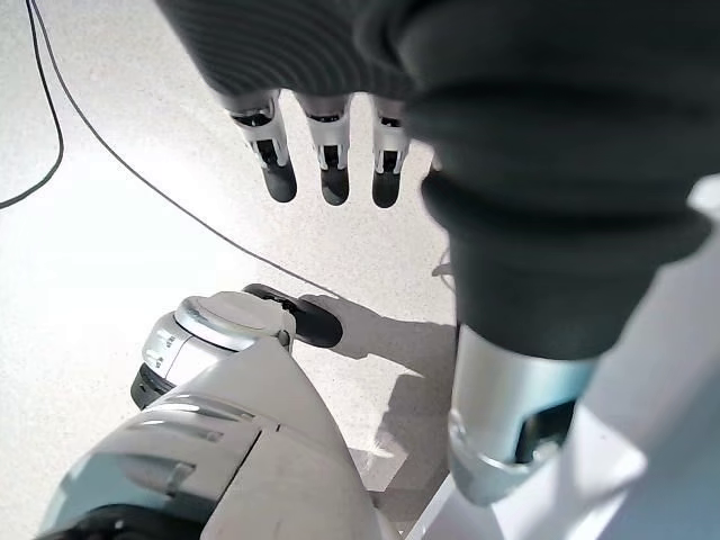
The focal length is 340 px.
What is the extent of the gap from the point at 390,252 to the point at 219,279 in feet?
1.03

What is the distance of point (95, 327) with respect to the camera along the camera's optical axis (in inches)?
22.71

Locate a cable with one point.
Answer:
(110, 149)

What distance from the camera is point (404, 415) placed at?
68.0cm

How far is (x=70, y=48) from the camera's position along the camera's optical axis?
1.783 feet

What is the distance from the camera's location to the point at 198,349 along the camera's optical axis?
0.24 m

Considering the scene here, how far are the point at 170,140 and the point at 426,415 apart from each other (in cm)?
67.6

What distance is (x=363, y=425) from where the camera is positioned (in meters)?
0.67

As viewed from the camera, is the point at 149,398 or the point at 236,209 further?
the point at 236,209

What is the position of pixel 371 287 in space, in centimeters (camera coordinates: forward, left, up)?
(65.6, -3.1, 1.8)

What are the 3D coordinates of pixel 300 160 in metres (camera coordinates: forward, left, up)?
(0.619, 0.098, 0.244)

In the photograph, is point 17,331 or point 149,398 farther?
point 17,331

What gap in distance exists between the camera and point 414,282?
0.67 meters

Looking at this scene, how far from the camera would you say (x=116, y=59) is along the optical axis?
554mm

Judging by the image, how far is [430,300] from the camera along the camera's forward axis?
0.67 metres

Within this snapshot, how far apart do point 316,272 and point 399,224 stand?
0.603 ft

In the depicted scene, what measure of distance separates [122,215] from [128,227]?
2.2cm
